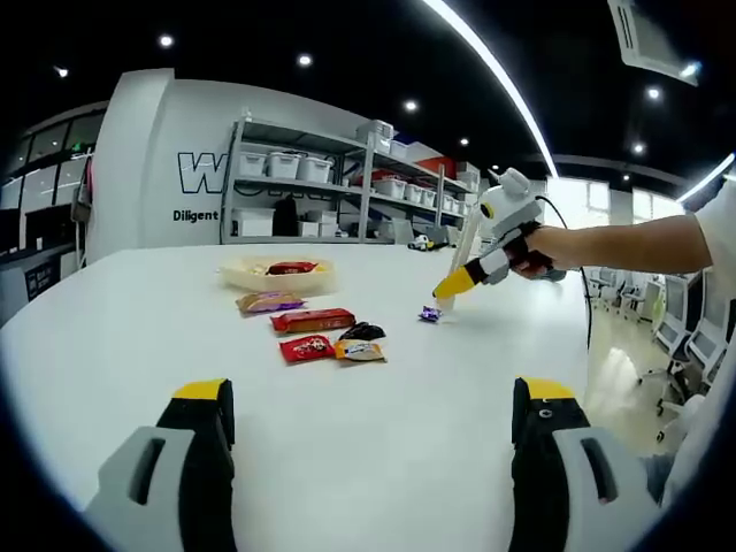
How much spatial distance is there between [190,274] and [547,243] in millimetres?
633

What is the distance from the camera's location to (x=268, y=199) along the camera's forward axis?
252.8cm

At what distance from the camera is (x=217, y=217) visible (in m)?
2.173

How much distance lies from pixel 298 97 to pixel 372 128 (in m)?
1.083

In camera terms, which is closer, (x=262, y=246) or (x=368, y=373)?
(x=368, y=373)

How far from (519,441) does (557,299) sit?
0.567 m

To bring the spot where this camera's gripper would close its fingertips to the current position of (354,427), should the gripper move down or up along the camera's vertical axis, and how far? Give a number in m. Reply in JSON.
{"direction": "down", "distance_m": 0.037}

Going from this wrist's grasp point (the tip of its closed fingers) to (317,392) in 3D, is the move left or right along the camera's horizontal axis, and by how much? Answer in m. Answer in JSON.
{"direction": "left", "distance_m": 0.035}

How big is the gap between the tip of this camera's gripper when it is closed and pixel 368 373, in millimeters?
61

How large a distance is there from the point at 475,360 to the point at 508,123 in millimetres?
4476

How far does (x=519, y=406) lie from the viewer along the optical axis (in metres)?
0.082

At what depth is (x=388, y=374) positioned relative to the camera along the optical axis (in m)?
0.181

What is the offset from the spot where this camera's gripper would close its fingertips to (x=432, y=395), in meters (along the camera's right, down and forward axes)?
(0.045, 0.035, 0.031)

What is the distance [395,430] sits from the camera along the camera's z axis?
12.0 centimetres

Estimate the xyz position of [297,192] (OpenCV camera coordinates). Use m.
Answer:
(-0.886, -0.973, 2.628)

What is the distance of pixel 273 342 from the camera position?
0.210 metres

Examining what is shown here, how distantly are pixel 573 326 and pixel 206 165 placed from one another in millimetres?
2951

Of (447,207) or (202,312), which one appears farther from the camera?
(447,207)

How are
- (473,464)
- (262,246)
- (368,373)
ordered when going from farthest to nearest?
(262,246) → (368,373) → (473,464)

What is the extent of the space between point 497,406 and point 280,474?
5.69 inches

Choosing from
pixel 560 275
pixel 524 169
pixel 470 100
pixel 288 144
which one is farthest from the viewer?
pixel 524 169

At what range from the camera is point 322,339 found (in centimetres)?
20.4

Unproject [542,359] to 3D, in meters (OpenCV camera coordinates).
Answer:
(0.178, 0.088, 0.199)

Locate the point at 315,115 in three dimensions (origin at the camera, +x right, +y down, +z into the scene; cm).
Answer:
(-75.6, -210.8, 262.8)

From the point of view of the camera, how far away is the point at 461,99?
2.749m

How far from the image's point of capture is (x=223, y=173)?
6.874 ft

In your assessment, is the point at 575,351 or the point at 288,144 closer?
the point at 575,351
